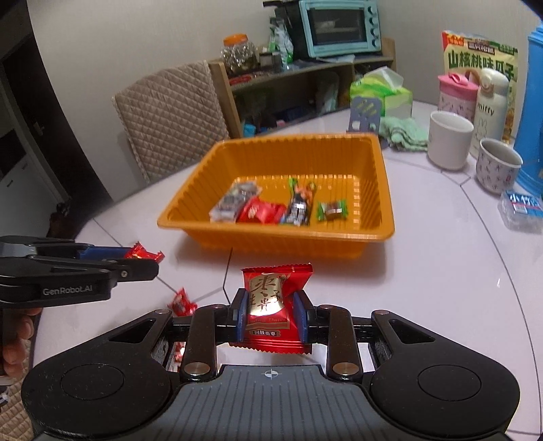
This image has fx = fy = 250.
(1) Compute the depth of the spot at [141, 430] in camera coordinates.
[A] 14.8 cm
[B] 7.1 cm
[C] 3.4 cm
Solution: [C] 3.4 cm
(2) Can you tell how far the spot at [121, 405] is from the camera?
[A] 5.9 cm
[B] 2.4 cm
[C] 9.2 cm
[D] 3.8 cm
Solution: [D] 3.8 cm
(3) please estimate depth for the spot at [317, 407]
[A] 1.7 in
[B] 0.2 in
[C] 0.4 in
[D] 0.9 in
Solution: [A] 1.7 in
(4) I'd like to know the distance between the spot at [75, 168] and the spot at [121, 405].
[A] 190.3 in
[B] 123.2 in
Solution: [B] 123.2 in
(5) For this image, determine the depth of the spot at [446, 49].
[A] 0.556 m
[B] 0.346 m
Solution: [B] 0.346 m
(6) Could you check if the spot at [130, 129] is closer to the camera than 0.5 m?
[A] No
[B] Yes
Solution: [A] No
